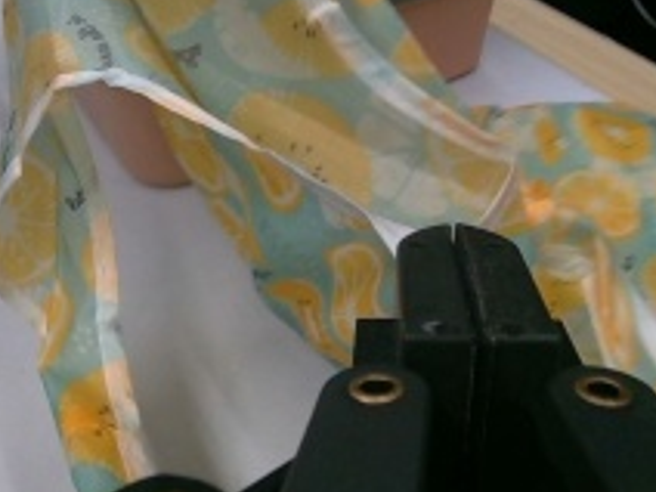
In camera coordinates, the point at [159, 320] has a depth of 0.30 m.
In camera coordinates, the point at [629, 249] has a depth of 0.32 m.
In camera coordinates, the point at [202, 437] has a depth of 0.27 m.
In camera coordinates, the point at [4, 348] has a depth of 0.30 m.
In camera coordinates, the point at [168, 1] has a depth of 0.21 m.
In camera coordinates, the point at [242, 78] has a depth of 0.21 m.
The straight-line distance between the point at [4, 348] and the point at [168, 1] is 0.18 m.
